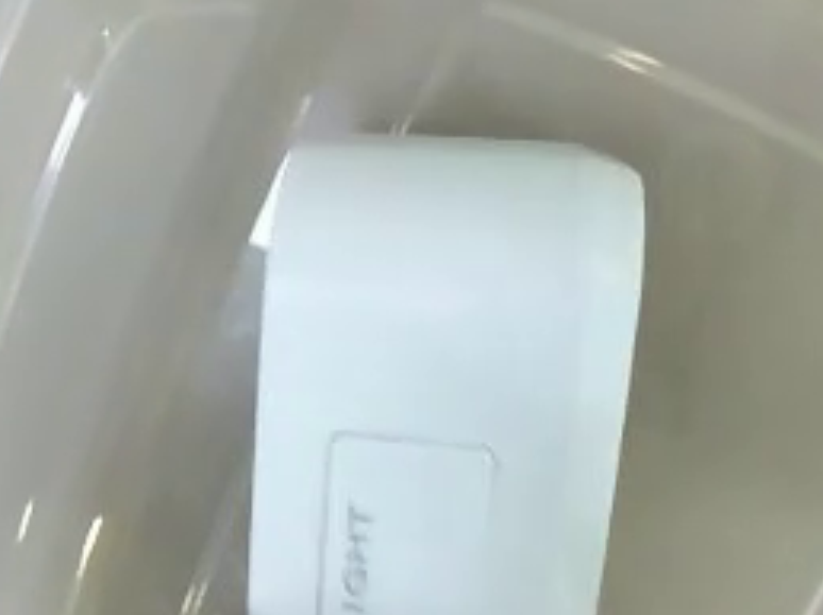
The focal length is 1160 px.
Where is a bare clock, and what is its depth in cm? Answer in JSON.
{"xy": [422, 568], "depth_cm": 15.1}
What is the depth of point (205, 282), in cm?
21.6
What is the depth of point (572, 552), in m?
0.15
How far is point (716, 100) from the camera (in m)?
0.20
